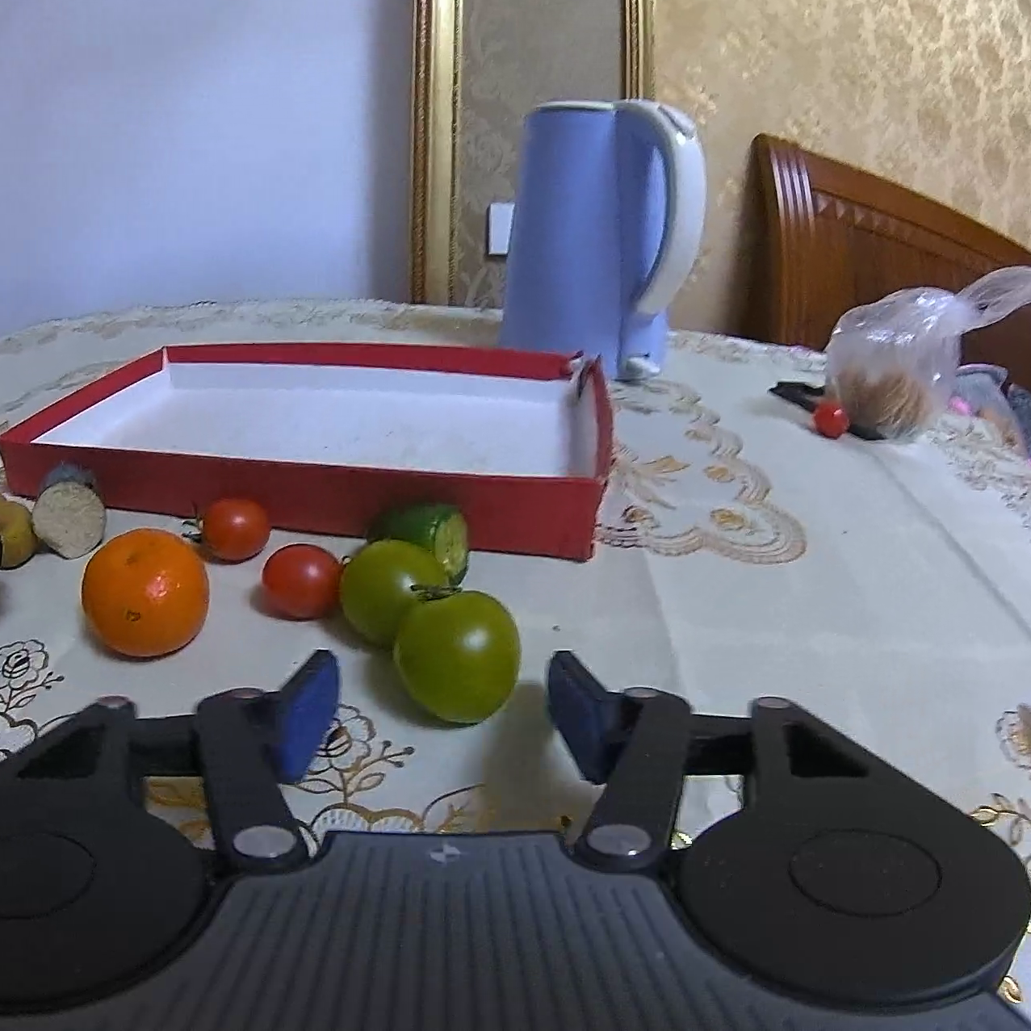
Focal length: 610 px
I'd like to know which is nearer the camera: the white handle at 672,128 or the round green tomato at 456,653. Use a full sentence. Measured from the camera, the closer of the white handle at 672,128 and the round green tomato at 456,653 is the round green tomato.
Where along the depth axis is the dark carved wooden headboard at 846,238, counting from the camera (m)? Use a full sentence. From where the picture was taken, the dark carved wooden headboard at 846,238 is about 0.868 metres away.
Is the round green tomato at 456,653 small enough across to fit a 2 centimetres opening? no
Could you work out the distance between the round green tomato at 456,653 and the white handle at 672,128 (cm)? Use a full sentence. The round green tomato at 456,653 and the white handle at 672,128 are 39.4 centimetres apart.
